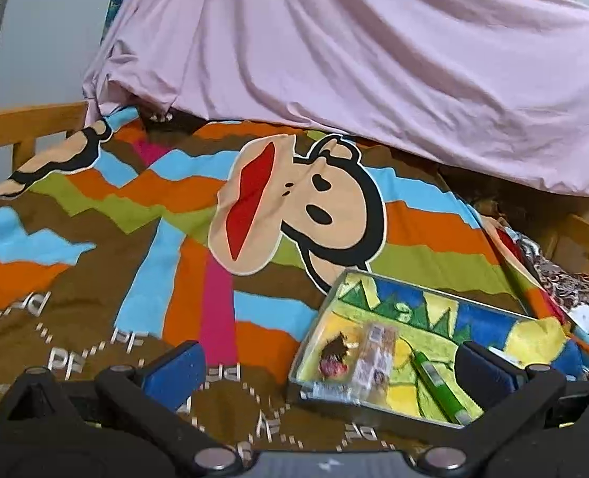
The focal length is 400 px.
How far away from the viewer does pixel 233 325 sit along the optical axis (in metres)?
0.43

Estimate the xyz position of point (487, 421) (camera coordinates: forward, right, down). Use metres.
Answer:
(0.065, 0.038, 0.037)

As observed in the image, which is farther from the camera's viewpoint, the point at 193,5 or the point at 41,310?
the point at 193,5

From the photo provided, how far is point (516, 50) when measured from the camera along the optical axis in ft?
2.24

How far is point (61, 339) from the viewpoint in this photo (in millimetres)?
280

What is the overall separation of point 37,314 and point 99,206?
0.22 m

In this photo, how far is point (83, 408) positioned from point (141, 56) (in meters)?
0.84

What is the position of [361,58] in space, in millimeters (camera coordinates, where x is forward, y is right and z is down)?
(790, 141, -400)

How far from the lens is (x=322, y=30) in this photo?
2.643 ft

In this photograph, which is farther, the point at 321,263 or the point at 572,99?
the point at 572,99

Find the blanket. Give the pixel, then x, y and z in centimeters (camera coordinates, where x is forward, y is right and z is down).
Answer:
[79, 264], at (35.4, -21.9, 2.4)

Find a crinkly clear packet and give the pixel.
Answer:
(376, 355)

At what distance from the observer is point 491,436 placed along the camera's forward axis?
0.06 metres

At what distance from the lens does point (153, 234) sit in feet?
1.51

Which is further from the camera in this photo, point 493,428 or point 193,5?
point 193,5

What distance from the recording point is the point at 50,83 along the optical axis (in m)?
1.02

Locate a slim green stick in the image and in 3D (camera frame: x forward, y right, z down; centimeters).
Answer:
[439, 385], at (38.5, 15.6, 16.1)

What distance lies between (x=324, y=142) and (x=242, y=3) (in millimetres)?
437

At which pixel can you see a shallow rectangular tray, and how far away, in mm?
(433, 301), 540 mm

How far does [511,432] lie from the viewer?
0.198ft

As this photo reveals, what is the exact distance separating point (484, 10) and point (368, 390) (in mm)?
818
